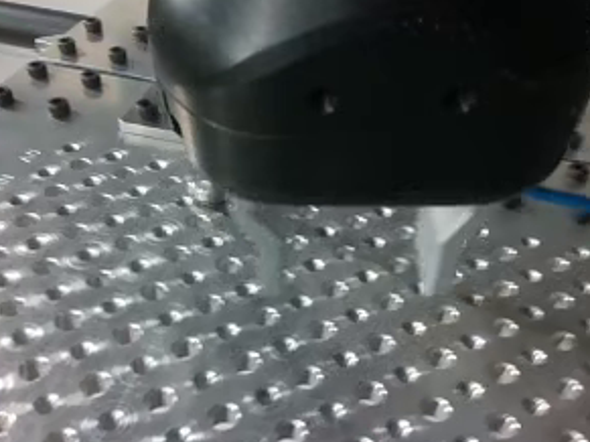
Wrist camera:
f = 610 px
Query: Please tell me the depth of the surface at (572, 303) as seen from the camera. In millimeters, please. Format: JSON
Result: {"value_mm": 221}
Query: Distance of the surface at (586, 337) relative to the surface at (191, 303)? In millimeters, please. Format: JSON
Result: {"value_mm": 136}
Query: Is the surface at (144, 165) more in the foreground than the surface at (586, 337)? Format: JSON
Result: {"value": false}
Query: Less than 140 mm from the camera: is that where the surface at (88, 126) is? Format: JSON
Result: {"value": false}
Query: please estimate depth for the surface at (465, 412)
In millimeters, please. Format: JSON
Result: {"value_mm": 182}
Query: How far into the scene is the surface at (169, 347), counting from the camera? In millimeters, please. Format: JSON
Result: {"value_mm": 194}
